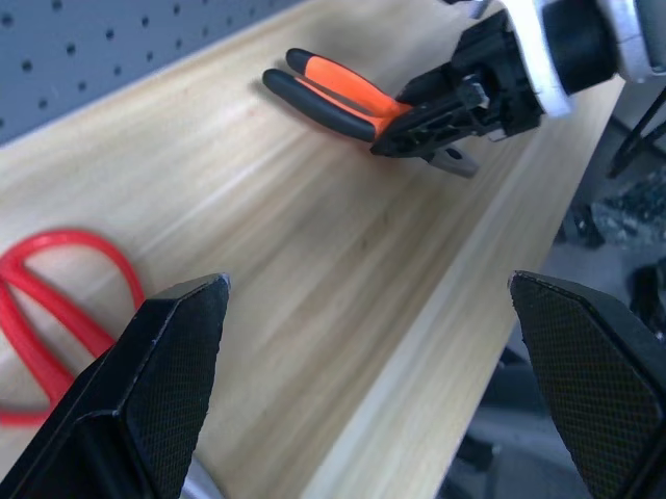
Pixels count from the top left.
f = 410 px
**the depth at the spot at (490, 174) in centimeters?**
around 33.1 cm

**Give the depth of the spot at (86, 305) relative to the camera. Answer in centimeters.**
around 20.2 cm

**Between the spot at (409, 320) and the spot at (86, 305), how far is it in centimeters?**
around 17.5 cm

